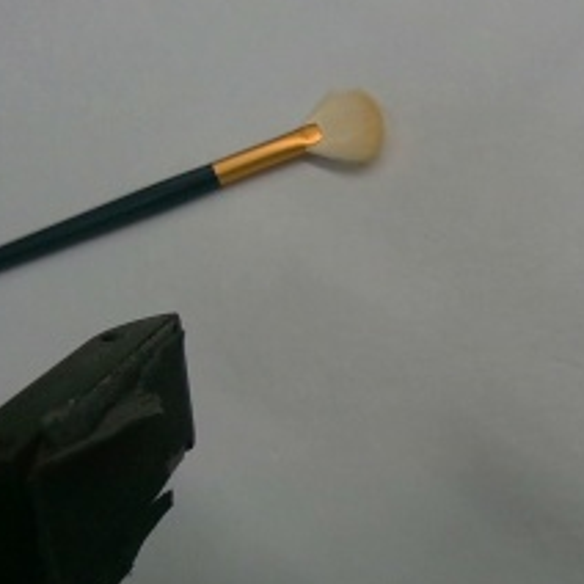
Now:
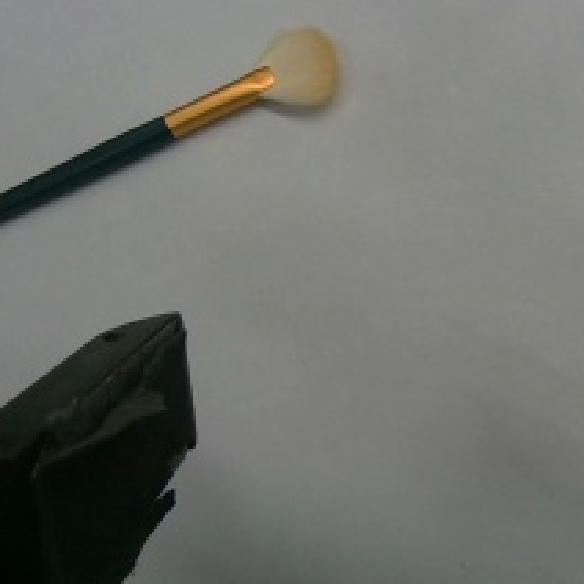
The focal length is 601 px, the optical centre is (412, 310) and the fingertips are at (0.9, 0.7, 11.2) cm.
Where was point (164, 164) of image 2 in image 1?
[208, 210]
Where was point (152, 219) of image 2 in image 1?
[192, 260]
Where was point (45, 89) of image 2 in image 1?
[96, 133]
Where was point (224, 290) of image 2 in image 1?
[257, 332]
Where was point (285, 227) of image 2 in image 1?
[323, 275]
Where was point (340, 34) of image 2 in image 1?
[385, 98]
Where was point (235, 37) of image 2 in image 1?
[284, 95]
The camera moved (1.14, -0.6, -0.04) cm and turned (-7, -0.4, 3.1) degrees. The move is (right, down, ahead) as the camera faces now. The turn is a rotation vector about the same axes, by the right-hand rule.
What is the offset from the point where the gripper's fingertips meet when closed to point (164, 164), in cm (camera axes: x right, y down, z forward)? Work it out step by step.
Same point in image 1: (208, 210)
Lens distortion: small
Corrected for the turn = (208, 210) rotated by (7, 0.4, -3.1) degrees = (200, 144)
Disparity in x = 200 - 164 = 36 px
Pixels from centre = 200 - 412 = -212 px
Depth = (focal length × move right - pixels from centre × move ahead) / disparity = (601 × 1.14 - (-212) × (-0.04)) / 36 = (685.14 - 8.48) / 36 = 676.66 / 36 = 18.8 cm
Right of the camera = (x - centre x) × depth / focal length = (164 - 412) × 18.8 / 601 = -7.8 cm
Down from the camera = (y - centre y) × depth / focal length = (164 - 310) × 18.8 / 601 = -4.6 cm
Offset = (right, down, depth) - fingertips = (-7.8, -4.6, 18.8) - (0.9, 0.7, 11.2) = (-8.7, -5.3, 7.6) cm
Would the fingertips close on that exact spot? no
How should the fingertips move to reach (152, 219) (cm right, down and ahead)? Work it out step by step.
Same point in image 1: (192, 260)
Lens distortion: small
Corrected for the turn = (192, 260) rotated by (7, 0.4, -3.1) degrees = (189, 197)
Disparity in x = 189 - 152 = 37 px
Pixels from centre = 189 - 412 = -223 px
Depth = (focal length × move right - pixels from centre × move ahead) / disparity = (601 × 1.14 - (-223) × (-0.04)) / 37 = (685.14 - 8.92) / 37 = 676.22 / 37 = 18.3 cm
Right of the camera = (x - centre x) × depth / focal length = (152 - 412) × 18.3 / 601 = -7.9 cm
Down from the camera = (y - centre y) × depth / focal length = (219 - 310) × 18.3 / 601 = -2.8 cm
Offset = (right, down, depth) - fingertips = (-7.9, -2.8, 18.3) - (0.9, 0.7, 11.2) = (-8.8, -3.5, 7.1) cm
Would the fingertips close on that exact spot? no
